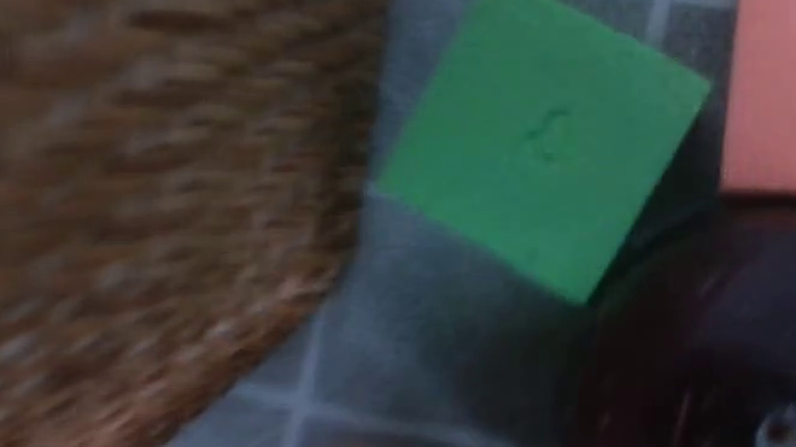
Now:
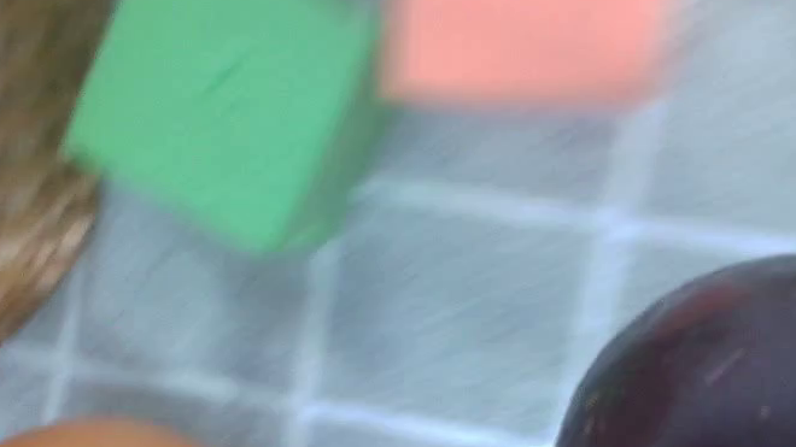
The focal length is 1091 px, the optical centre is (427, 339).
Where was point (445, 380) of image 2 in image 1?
out of view
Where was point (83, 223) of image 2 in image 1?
[334, 268]
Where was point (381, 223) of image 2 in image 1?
hidden
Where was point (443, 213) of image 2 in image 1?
hidden
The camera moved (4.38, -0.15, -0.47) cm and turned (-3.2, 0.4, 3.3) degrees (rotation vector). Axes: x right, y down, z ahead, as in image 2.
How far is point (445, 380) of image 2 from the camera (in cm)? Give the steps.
Same point in image 1: out of view, so can't triangulate
Depth ≈ 19.2 cm
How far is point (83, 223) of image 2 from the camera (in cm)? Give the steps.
Same point in image 1: (334, 268)
Lens distortion: small
Without the rotation = (334, 268) rotated by (3.2, -0.4, -3.3) degrees = (320, 212)
Shift in x = 320 - 83 = 237 px
Pixels from centre = 320 - 427 = -107 px
Depth = (focal length * move right - pixels from centre * move ahead) / shift = (1091 * 4.38 - (-107) * (-0.47)) / 237 = (4778.58 - 50.29) / 237 = 4728.29 / 237 = 20.0 cm
